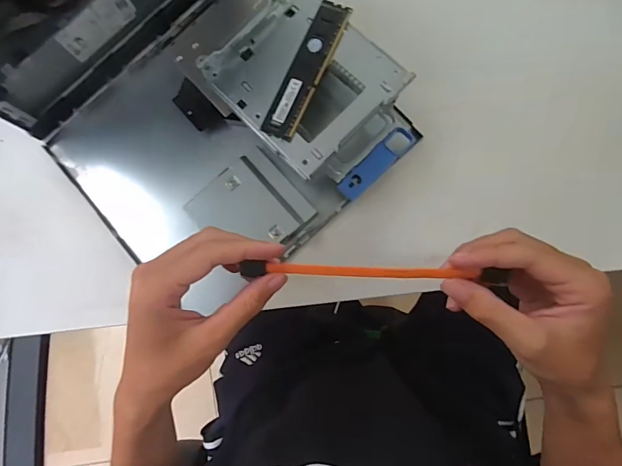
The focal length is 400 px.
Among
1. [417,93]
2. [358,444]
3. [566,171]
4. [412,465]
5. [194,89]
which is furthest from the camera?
[417,93]

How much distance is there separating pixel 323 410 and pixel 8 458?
121.7cm

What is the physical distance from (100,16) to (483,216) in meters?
0.506

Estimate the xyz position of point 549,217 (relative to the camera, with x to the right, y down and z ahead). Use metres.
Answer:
(0.290, -0.019, 0.500)

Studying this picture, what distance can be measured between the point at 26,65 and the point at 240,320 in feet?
1.081

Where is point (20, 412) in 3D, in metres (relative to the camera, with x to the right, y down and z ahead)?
(-0.859, 0.531, 1.131)

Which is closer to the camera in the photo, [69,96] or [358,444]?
[358,444]

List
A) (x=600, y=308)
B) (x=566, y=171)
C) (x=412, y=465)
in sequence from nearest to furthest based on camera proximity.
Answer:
(x=600, y=308) < (x=412, y=465) < (x=566, y=171)

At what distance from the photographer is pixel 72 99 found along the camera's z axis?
0.415 m

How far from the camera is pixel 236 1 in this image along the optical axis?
416mm

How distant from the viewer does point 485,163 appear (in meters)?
0.536

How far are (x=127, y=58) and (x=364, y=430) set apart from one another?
1.479 feet

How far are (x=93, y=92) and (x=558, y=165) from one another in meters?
0.533

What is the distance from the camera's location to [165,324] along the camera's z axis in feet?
0.819

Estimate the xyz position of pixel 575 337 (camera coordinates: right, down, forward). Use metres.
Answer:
(0.170, 0.067, 0.263)

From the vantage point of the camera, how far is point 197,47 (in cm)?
41.2

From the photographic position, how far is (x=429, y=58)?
510 millimetres

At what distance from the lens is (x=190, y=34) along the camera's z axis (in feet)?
1.363

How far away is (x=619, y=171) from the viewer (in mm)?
434

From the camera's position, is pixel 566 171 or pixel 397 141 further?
pixel 566 171

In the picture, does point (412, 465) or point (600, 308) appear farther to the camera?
point (412, 465)

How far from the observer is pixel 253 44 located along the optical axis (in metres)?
0.373

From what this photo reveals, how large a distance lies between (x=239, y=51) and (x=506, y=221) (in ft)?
1.296
